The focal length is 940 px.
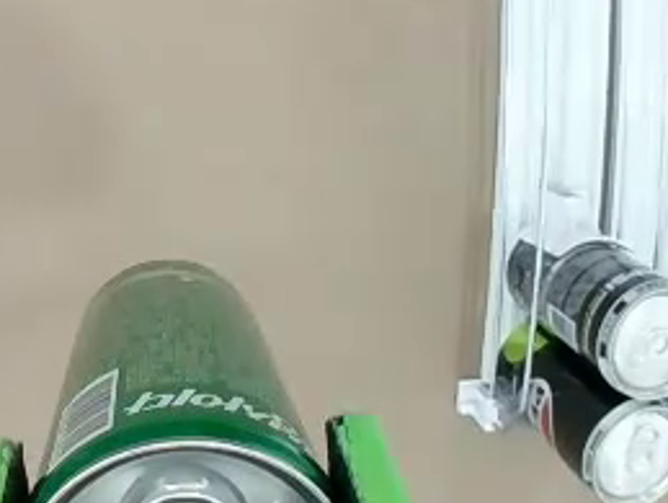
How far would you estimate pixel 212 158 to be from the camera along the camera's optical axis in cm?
50.2

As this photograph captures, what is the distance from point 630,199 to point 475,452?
18.2cm

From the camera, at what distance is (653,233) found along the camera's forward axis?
55.4 centimetres

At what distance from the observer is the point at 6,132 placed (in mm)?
477

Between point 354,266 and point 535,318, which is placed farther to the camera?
point 354,266

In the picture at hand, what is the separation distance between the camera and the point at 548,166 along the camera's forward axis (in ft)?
1.732

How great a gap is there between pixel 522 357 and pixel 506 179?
101mm

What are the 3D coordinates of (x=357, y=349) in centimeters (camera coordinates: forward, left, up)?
(54.4, -1.4, -5.7)

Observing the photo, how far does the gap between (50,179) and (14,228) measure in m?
0.034

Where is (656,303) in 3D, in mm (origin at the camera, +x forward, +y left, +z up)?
(409, -147, -24)

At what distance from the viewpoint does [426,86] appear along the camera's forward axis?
0.514m

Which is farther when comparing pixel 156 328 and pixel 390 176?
pixel 390 176

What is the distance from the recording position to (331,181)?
0.517m

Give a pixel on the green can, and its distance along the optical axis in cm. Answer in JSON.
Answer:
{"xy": [150, 370], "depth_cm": 15.6}

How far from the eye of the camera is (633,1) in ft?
1.697

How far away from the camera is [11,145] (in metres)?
0.479

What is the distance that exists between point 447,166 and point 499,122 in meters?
0.039

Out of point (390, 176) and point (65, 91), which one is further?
point (390, 176)
